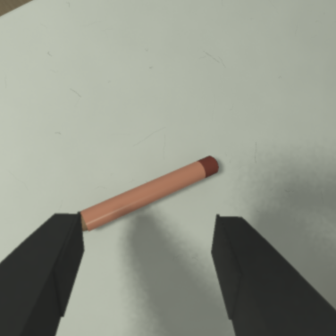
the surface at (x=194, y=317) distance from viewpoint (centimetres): 15.7
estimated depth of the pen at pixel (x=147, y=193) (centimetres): 13.8
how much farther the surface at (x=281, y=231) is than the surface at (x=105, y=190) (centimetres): 3.9
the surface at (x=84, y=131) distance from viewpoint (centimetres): 13.8
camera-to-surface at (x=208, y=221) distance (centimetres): 16.2
